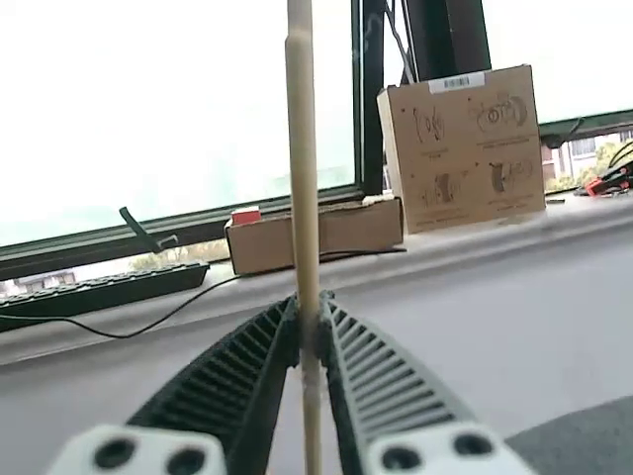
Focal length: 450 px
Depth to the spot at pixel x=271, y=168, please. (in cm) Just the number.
80.4

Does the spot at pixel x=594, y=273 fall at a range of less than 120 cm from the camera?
yes

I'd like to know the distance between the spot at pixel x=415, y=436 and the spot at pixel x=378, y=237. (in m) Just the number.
0.411

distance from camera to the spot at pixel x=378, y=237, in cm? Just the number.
48.2

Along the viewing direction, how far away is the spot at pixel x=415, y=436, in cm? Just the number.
7.5

